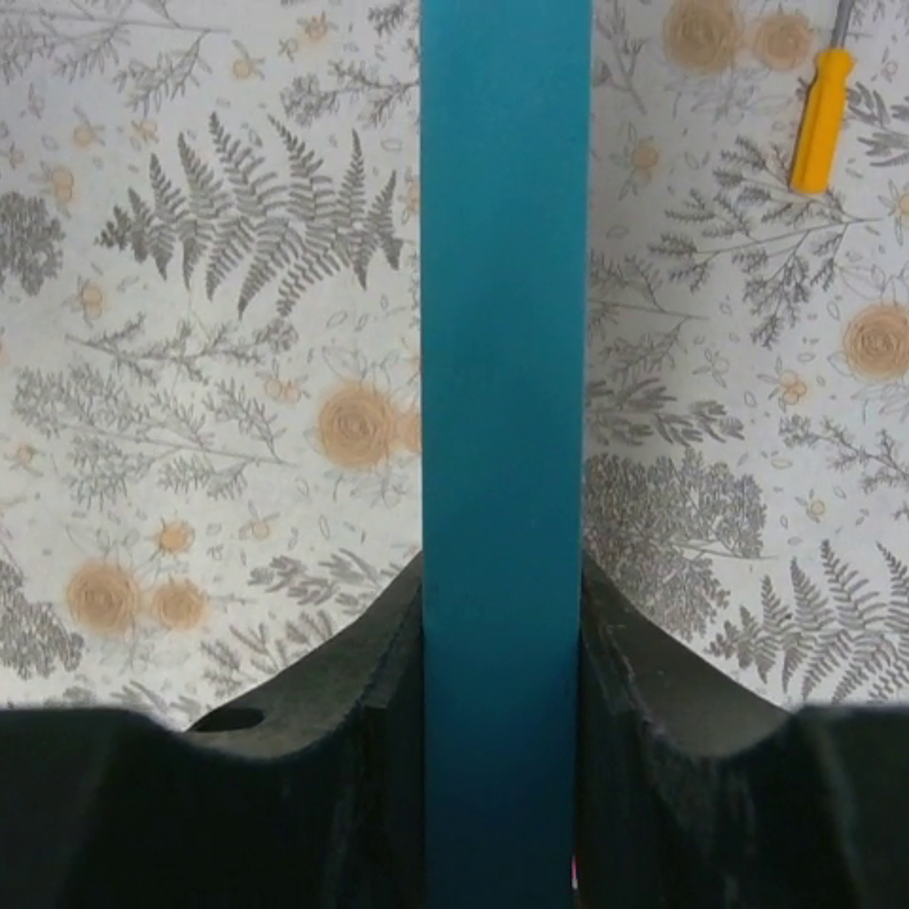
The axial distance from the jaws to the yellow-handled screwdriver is 31.2 centimetres.
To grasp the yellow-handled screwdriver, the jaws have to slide right.
